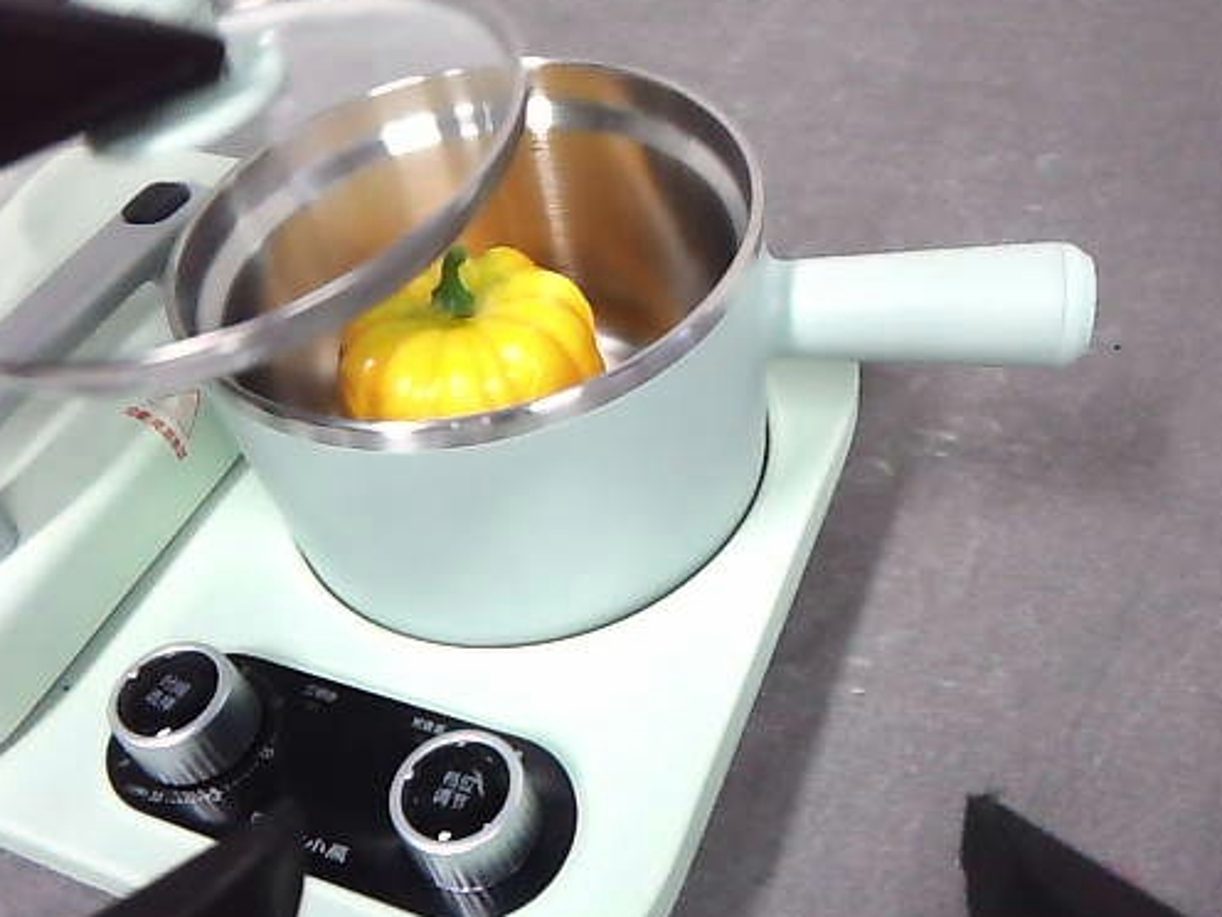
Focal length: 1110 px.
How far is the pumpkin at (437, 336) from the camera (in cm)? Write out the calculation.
Actual size: about 7.5 cm
Edge pixels: (338, 356), (592, 305)
Size in the image = sqrt((592 - 338)^2 + (356 - 305)^2) = 259 px
Distance = focal length * actual size / size in the image = 1110 * 7.5 / 259 = 32.1 cm
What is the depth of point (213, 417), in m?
0.350
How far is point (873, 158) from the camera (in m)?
0.523
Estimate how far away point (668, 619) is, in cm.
30.7
